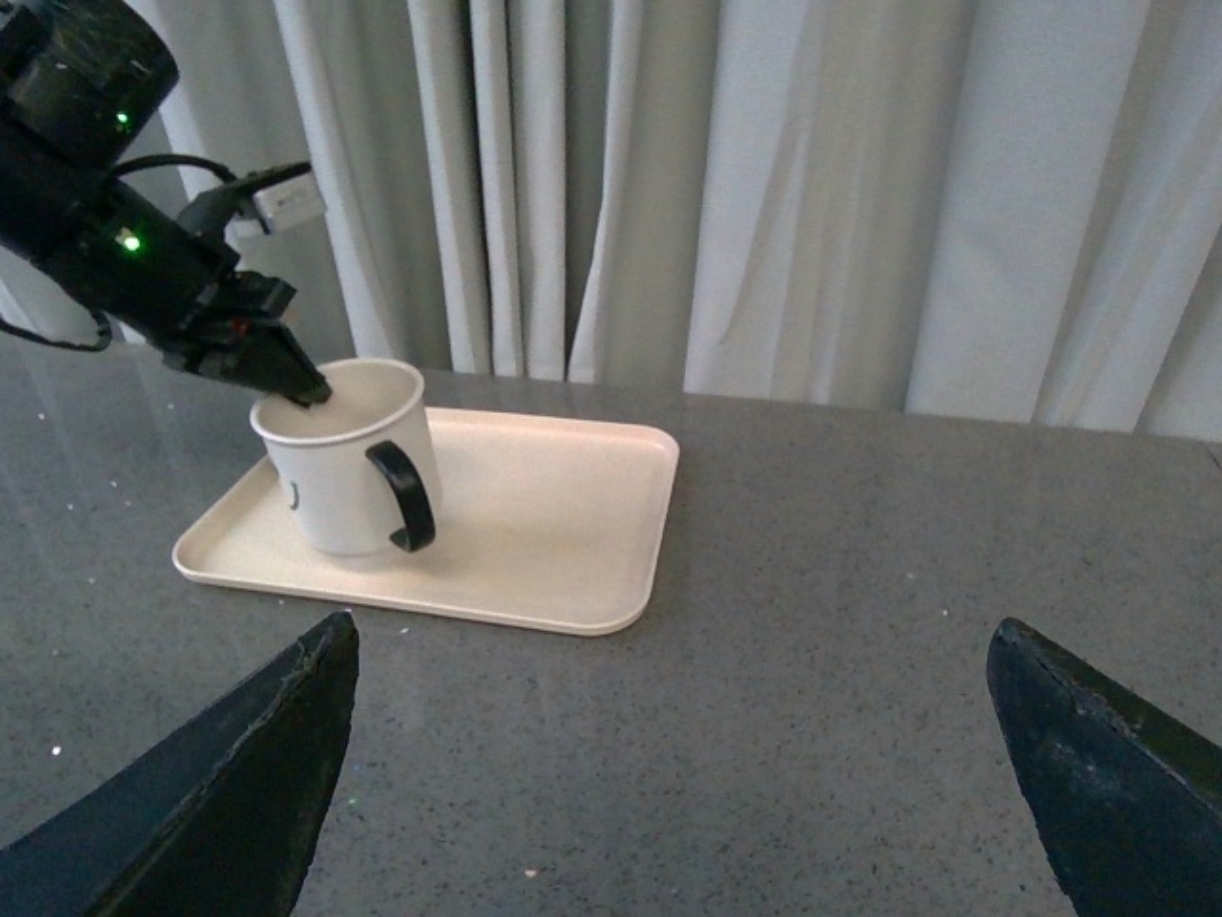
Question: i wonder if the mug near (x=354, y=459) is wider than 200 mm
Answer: no

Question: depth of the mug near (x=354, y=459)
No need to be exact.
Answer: 41 cm

